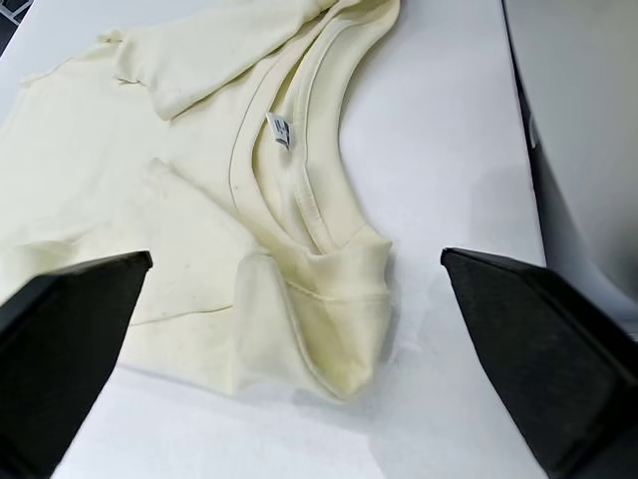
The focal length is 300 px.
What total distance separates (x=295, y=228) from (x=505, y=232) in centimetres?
8.7

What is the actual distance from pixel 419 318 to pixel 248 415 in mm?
81

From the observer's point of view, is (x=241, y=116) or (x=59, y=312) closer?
(x=59, y=312)

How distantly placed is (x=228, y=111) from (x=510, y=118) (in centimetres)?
15.9

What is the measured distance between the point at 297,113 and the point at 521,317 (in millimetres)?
144

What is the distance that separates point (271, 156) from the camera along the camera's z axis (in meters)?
0.167

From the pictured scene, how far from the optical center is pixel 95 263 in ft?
0.250

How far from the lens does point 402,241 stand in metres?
0.127

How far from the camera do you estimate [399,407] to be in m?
0.107

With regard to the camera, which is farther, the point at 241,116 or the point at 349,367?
the point at 241,116

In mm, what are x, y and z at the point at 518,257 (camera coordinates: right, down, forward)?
(75, 2, 112)

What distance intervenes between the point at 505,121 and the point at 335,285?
103 millimetres

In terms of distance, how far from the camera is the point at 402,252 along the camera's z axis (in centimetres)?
12.6

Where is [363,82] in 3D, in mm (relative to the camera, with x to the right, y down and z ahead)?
(25, -92, 165)

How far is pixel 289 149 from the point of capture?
159 mm

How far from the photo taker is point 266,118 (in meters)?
0.174

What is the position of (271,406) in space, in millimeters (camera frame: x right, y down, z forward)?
(-19, 64, 124)

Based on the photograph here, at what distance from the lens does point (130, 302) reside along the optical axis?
8.9 centimetres

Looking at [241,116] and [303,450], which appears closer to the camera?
[303,450]

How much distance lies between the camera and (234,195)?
6.60 inches

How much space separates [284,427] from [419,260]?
8.5 cm

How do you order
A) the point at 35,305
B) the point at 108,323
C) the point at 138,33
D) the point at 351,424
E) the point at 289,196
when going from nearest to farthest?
the point at 35,305, the point at 108,323, the point at 351,424, the point at 289,196, the point at 138,33

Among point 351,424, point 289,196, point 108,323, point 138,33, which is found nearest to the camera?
point 108,323
